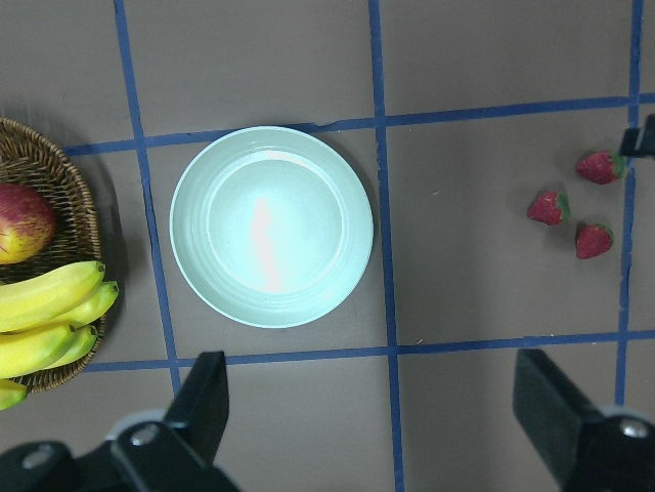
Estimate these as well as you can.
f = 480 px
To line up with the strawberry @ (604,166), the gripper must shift right.
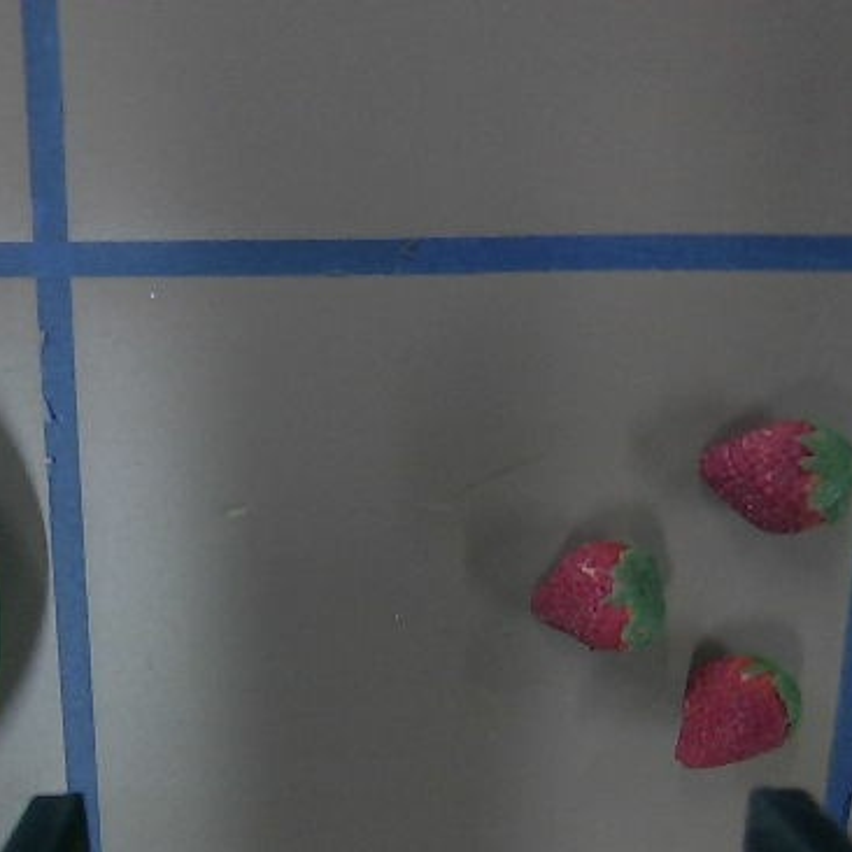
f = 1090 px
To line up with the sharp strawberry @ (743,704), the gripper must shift right.
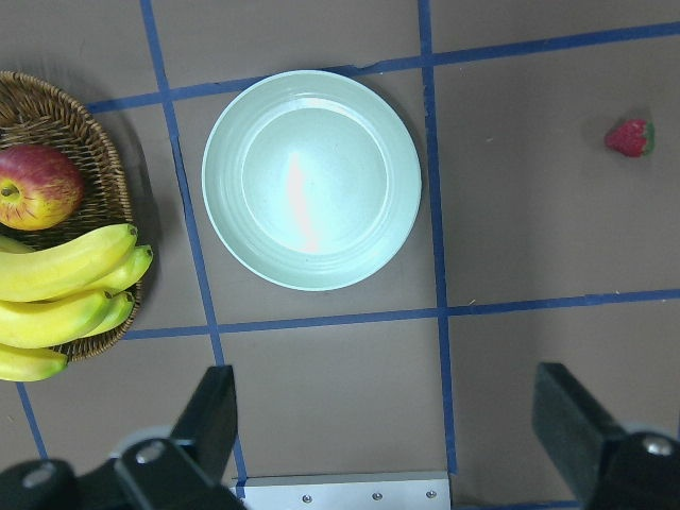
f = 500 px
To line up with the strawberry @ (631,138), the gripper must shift right.
